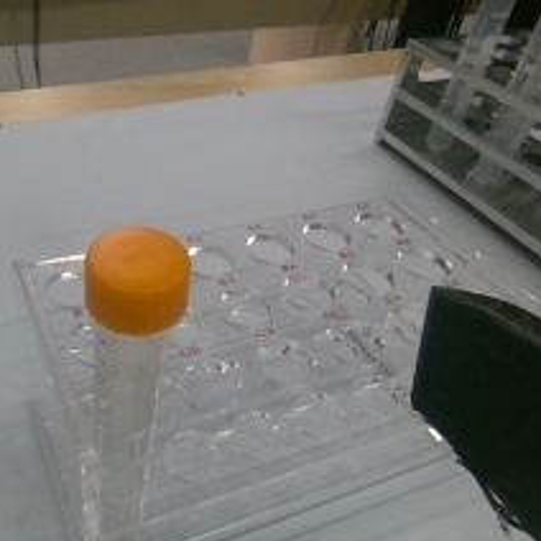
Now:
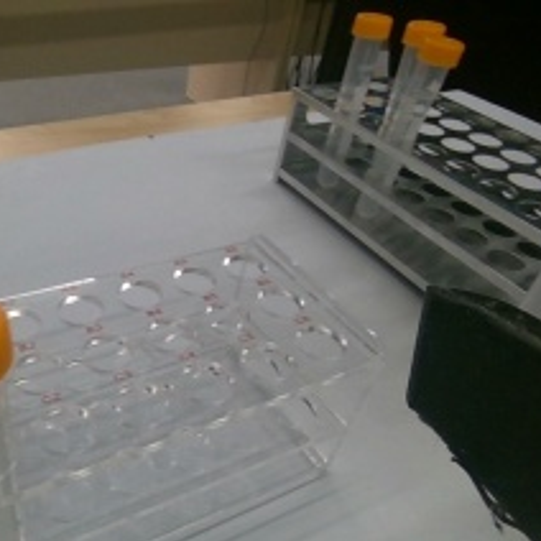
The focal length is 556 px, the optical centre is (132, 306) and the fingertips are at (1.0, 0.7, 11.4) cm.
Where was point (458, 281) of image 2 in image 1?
out of view
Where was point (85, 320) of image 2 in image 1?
[215, 272]
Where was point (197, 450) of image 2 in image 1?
[326, 416]
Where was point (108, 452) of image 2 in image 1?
[235, 414]
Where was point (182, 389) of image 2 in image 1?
[326, 349]
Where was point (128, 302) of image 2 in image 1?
[258, 256]
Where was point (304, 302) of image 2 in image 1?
[451, 264]
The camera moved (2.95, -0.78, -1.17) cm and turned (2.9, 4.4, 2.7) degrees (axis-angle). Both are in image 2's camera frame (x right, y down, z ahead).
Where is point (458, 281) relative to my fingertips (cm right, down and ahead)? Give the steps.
Match in image 1: out of view, so can't triangulate
Depth ≈ 31.0 cm
Right of the camera = (x - centre x) · depth / focal length = (458 - 132) · 31.0 / 556 = 18.2 cm
Down from the camera = (y - centre y) · depth / focal length = (281 - 306) · 31.0 / 556 = -1.4 cm
From the fingertips = (right, down, depth) - fingertips = (18.2, -1.4, 31.0) - (1.0, 0.7, 11.4) = (17.2, -2.1, 19.6) cm
Between the fingers? no
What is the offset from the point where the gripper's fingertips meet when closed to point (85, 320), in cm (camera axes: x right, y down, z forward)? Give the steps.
Match in image 1: (215, 272)
Lens distortion: small
Corrected for the turn = (215, 272) rotated by (-2.9, -4.4, -2.7) degrees = (171, 298)
Disparity in x = 171 - 85 = 86 px
Pixels from centre = 171 - 132 = 39 px
Depth = (focal length · move right - pixels from centre · move ahead) / disparity = (556 · 2.95 - 39 · (-1.17)) / 86 = (1640.2 - (-45.63)) / 86 = 1685.83 / 86 = 19.6 cm
Right of the camera = (x - centre x) · depth / focal length = (85 - 132) · 19.6 / 556 = -1.7 cm
Down from the camera = (y - centre y) · depth / focal length = (320 - 306) · 19.6 / 556 = 0.5 cm
From the fingertips = (right, down, depth) - fingertips = (-1.7, 0.5, 19.6) - (1.0, 0.7, 11.4) = (-2.7, -0.2, 8.2) cm
Between the fingers? no
